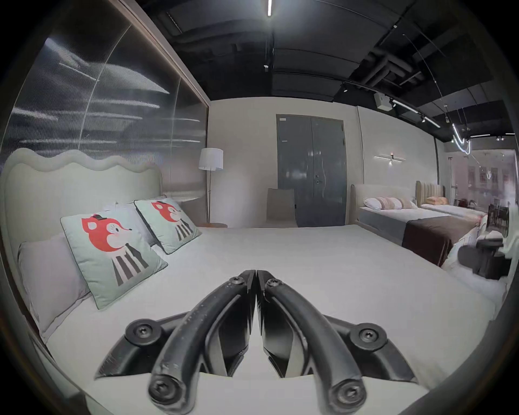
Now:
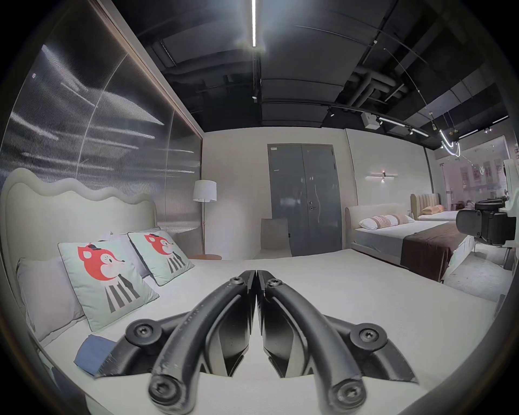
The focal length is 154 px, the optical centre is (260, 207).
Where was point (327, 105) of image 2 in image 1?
[340, 80]
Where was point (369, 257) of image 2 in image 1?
[374, 235]
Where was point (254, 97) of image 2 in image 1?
[265, 66]
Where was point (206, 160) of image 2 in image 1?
[212, 128]
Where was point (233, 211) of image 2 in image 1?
[238, 181]
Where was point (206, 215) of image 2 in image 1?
[212, 184]
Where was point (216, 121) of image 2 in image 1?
[223, 89]
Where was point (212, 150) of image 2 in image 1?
[219, 118]
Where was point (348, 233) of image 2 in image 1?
[352, 210]
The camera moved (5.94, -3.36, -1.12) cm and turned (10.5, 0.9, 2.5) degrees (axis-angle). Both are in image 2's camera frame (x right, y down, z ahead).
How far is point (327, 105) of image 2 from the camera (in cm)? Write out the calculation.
Same point in image 1: (340, 80)
Lens distortion: too large to triangulate
Depth by eye ≈ 220.0 cm
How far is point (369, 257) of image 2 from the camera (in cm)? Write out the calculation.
Same point in image 1: (374, 235)
Lens distortion: too large to triangulate
Depth by eye ≈ 97.5 cm
